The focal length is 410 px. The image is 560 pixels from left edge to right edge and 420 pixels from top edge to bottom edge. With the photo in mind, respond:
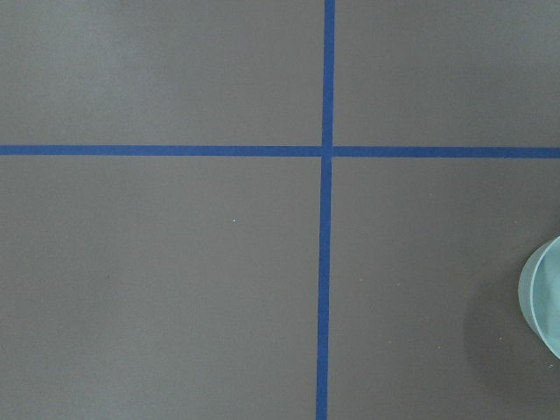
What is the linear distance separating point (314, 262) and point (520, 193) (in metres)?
0.196

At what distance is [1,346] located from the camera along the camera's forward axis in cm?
39.9

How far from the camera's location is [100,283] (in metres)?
0.395

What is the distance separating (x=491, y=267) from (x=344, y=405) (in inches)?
7.16

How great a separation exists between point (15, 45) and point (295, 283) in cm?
38.2

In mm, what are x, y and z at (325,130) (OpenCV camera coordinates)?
(43, -77, 388)

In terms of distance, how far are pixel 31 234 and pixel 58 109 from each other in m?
0.129

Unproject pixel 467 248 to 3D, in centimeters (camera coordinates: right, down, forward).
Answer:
(17.0, 3.4, 36.8)

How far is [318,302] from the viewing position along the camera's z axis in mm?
376

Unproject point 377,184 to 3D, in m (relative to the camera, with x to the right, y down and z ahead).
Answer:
(0.091, -0.026, 0.379)

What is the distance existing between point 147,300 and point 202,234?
8.3cm

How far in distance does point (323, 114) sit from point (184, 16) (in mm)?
174

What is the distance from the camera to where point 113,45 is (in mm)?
413

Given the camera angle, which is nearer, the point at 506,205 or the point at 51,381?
the point at 506,205

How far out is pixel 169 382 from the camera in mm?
382

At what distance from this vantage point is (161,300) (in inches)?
15.30

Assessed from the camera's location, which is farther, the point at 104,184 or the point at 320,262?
the point at 104,184

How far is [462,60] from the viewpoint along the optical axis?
14.99 inches

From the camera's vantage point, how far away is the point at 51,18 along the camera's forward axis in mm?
422

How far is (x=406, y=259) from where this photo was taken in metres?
0.372

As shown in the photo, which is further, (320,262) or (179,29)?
(179,29)
